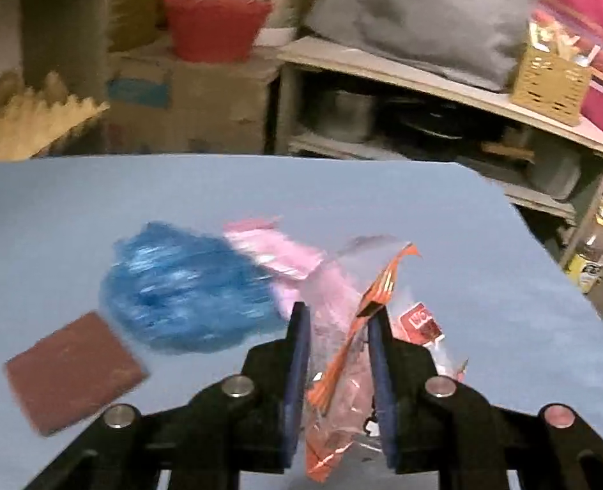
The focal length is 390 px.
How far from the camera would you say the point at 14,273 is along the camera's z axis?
0.27 meters

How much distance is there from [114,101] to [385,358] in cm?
78.5

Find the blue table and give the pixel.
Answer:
(16, 461)

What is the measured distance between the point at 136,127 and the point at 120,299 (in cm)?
58.3

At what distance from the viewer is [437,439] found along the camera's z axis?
64 mm

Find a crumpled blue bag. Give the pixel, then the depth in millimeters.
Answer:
(189, 289), 242 millimeters

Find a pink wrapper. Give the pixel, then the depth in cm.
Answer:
[272, 257], 26.2 cm

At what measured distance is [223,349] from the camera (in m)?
0.25

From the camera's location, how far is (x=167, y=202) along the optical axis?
0.36 metres

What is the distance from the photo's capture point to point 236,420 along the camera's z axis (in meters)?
0.07

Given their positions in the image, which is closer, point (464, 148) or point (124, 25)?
point (124, 25)

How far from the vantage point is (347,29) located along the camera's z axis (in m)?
0.81

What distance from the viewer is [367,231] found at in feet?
1.22

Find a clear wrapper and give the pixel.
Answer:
[361, 365]

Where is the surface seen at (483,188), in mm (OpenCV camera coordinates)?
(241, -73, 478)

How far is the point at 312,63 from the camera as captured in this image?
2.220ft

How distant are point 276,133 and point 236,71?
0.606 feet

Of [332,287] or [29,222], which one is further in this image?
[29,222]

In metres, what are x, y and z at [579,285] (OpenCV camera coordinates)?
(0.844, 0.146, 0.985)

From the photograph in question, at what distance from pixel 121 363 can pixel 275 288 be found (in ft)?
0.38

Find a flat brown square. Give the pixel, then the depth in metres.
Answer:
[74,372], 0.208 metres

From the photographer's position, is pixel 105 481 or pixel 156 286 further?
pixel 156 286
